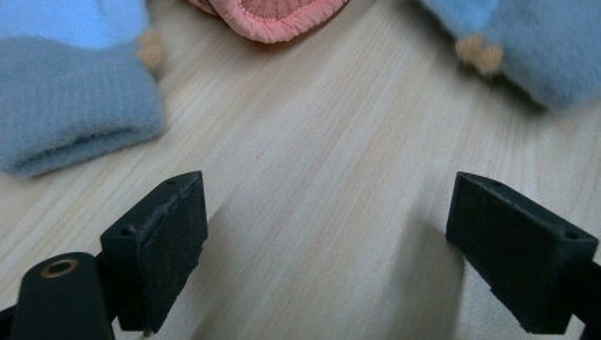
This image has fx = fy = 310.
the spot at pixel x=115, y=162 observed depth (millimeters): 114
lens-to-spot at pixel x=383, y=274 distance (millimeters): 96
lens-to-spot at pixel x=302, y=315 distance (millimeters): 90
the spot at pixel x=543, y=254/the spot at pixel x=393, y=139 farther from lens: spot at pixel x=393, y=139
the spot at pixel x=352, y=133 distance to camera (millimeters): 121
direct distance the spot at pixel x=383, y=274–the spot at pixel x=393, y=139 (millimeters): 52
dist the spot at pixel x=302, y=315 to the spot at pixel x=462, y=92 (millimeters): 112
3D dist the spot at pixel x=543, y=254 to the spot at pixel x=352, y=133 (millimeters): 73
